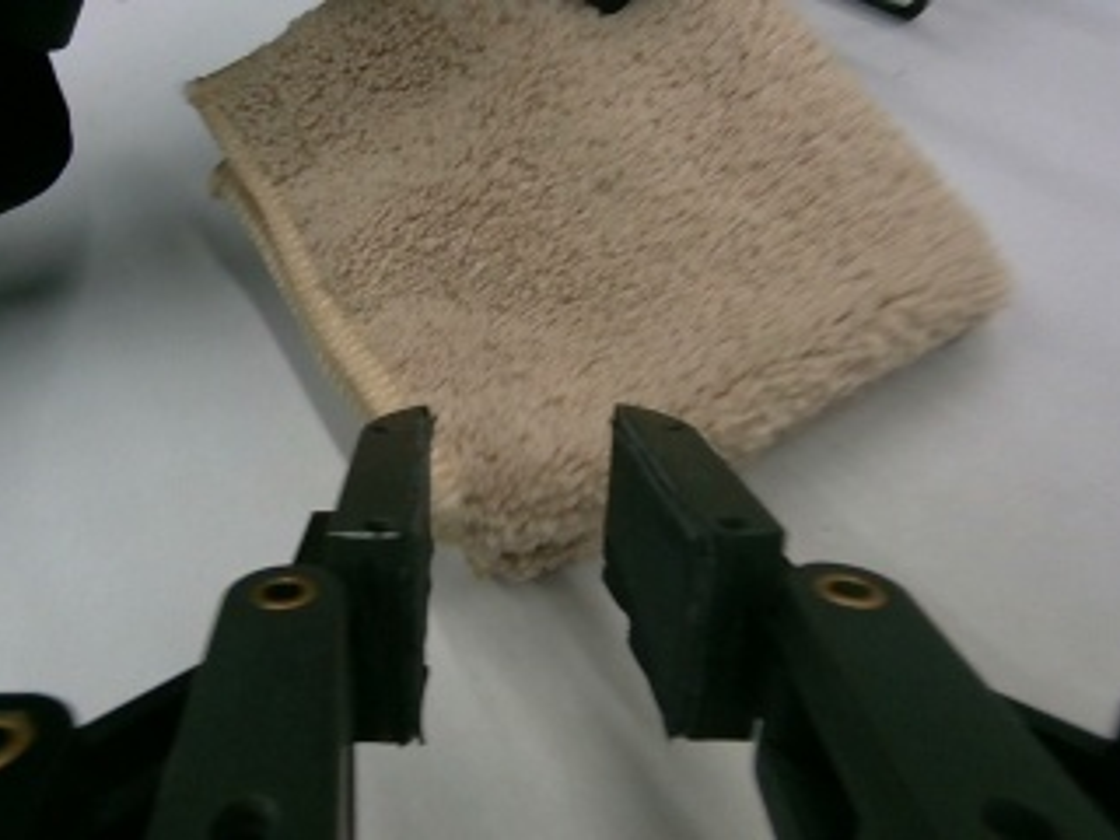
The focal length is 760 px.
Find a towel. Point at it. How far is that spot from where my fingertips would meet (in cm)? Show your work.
Where the fingertips would meet: at (516, 477), depth ≈ 11.2 cm
Towel: at (593, 229), depth ≈ 16.6 cm
Forward = object depth − fingertip depth = 16.6 − 11.2 = 5.4 cm
Right of the fingertips ≈ 2.1 cm
Down from the fingertips ≈ -5.0 cm
Distance = √(forward² + right² + down²) = √(5.4² + 2.1² + (-5.0)²) = 7.7 cm
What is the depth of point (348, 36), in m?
0.191
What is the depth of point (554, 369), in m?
0.147
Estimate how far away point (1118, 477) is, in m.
0.134
